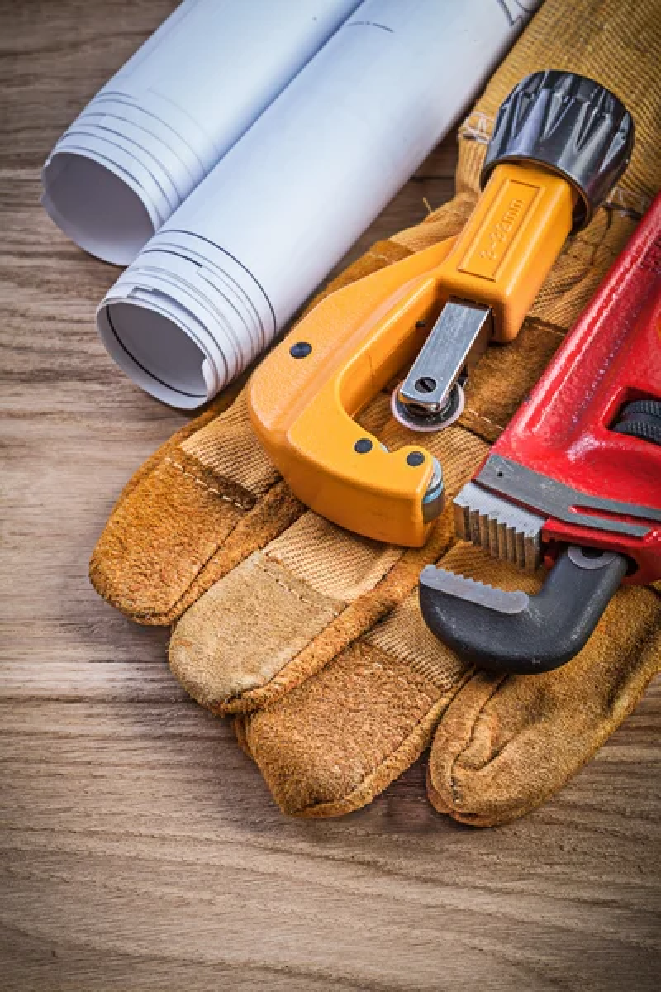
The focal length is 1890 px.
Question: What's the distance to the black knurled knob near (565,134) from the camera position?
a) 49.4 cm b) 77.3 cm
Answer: a)

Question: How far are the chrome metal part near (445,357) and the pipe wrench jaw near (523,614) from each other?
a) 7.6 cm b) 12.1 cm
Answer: a)

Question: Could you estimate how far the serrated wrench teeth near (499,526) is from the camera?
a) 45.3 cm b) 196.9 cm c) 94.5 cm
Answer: a)

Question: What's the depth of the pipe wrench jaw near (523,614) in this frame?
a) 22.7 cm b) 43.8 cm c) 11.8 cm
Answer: b)

